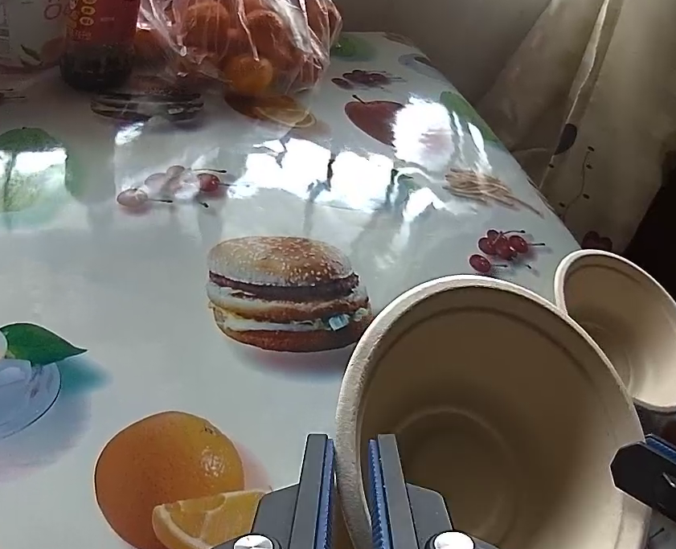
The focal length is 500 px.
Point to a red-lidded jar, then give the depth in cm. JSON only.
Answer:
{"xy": [112, 2], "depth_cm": 30.2}

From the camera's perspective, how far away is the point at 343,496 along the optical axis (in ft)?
0.37

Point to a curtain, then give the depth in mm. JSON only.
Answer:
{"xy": [655, 26], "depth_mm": 444}

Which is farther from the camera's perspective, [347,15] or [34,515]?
[347,15]

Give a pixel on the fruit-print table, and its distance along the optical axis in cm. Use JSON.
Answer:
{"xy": [108, 235], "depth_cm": 26.0}

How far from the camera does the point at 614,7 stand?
45.9 centimetres

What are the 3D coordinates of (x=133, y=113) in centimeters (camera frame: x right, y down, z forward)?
(-15.6, -12.6, 34.3)

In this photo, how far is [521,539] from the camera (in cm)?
16.7

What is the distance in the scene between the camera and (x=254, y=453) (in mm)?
207

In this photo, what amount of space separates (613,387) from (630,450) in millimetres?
30

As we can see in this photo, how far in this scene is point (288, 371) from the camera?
0.24 meters

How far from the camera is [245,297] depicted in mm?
264

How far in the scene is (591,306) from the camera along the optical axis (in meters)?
0.33

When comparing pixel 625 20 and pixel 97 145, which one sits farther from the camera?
pixel 625 20

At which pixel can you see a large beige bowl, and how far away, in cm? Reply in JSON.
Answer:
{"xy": [494, 428], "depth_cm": 18.9}

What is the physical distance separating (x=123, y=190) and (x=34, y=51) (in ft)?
0.65

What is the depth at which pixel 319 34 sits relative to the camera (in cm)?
43.8

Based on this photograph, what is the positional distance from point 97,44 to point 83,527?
33.8 centimetres

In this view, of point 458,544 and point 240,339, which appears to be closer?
point 458,544

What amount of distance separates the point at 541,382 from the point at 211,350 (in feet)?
0.50

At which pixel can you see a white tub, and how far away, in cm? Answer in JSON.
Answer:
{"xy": [24, 6], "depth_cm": 29.7}

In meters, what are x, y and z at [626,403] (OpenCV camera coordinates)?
(0.114, 0.049, 0.166)
